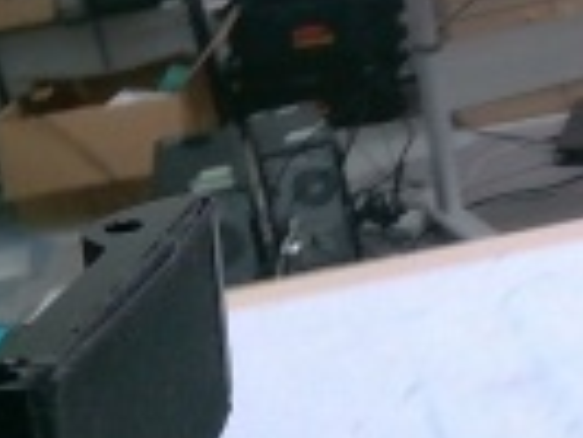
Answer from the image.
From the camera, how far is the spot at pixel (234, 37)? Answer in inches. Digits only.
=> 112.2
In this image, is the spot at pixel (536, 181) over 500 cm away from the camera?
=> nope
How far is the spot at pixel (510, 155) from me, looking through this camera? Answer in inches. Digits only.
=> 99.3
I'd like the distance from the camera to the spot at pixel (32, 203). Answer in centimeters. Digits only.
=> 264.8
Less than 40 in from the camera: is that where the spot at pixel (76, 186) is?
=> nope
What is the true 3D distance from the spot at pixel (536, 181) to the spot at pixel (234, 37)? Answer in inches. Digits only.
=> 40.6
